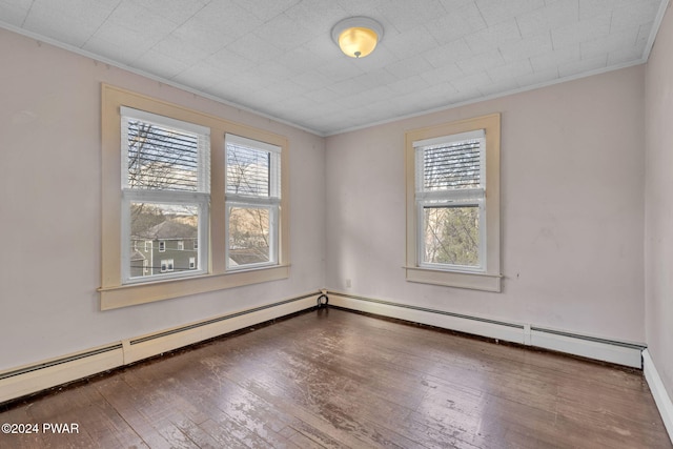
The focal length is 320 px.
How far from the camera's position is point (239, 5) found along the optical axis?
204 centimetres

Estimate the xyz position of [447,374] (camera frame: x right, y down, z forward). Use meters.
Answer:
(0.93, 1.26, 2.69)

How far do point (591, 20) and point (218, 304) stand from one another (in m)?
4.07

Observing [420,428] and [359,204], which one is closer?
[420,428]

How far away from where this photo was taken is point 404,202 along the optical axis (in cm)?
414

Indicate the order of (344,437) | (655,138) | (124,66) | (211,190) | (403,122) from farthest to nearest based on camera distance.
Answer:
(403,122) → (211,190) → (124,66) → (655,138) → (344,437)

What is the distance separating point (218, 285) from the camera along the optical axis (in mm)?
3562

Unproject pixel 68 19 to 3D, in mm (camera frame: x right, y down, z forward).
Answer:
(-1820, -1395, 2178)

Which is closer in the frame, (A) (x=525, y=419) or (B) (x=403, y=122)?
(A) (x=525, y=419)

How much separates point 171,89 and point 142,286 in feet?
6.30

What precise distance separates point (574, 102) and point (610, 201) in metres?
0.98

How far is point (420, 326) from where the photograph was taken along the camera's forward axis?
3920 millimetres

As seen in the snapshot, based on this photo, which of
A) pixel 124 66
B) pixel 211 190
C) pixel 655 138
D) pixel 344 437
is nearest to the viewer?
pixel 344 437

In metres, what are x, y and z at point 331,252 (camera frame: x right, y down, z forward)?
(-0.07, 0.44, 4.91)

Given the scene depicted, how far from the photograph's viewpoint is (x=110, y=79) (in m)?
2.75

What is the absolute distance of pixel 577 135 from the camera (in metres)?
3.01

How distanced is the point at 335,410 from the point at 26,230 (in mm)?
2565

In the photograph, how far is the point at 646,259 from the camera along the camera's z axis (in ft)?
8.79

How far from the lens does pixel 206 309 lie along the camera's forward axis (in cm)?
346

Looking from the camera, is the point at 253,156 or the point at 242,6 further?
the point at 253,156

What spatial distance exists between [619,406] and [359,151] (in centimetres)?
368

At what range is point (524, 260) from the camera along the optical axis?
3309mm

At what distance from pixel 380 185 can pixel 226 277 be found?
229 centimetres
